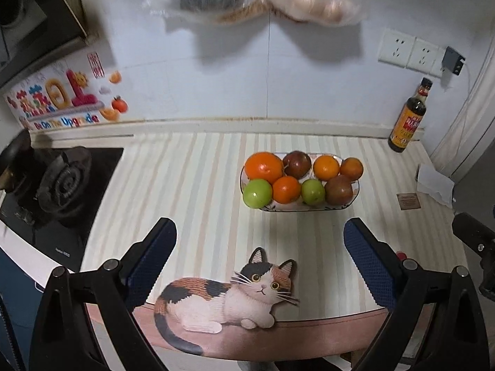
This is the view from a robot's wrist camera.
To start with the leftmost of the two items in the image, which should the arm pick up, the smaller orange at (287, 187) or the dark sauce bottle at (411, 116)? Answer: The smaller orange.
Between the smaller orange at (287, 187) and the small card at (409, 201), which would min() with key set to pixel x return, the small card at (409, 201) or the smaller orange at (287, 187)? Answer: The smaller orange.
Would you be wrong to say the dark sauce bottle at (411, 116) is in neither the centre nor the right of the picture? Answer: Yes.
With the camera held level facing north, which way from centre lies the paper at (438, 186), west or east? Answer: East.
